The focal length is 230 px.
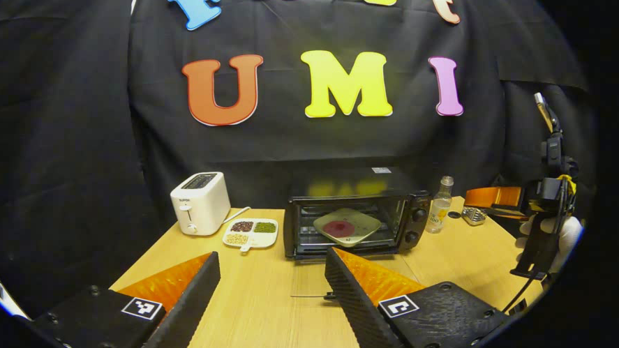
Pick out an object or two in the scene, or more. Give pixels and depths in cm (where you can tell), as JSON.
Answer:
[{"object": "white toaster", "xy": [200, 202], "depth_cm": 53.0}, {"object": "electric oven", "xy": [354, 217], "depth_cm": 56.9}, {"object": "wooden table", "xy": [262, 330]}, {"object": "clear bottle", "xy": [439, 205]}]

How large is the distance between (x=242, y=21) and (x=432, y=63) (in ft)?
2.55

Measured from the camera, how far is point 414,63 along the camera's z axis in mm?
730

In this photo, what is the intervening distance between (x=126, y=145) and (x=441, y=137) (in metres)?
1.22

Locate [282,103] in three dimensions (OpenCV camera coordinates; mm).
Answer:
(-87, -279, 737)

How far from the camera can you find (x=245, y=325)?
0.30 metres

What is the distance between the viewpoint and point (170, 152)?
0.73 meters

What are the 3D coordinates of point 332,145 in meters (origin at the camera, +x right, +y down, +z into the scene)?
(0.084, -0.114, 0.784)

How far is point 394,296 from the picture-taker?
87 mm

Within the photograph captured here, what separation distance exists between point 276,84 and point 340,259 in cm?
72.9

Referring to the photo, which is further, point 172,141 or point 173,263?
point 172,141

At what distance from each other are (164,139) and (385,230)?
81.5 cm

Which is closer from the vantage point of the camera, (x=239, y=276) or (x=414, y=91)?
(x=239, y=276)

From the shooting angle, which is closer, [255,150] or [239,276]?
[239,276]

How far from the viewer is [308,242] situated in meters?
0.51

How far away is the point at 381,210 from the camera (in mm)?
606

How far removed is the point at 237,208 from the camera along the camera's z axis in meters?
0.82

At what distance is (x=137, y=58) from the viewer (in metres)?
0.55
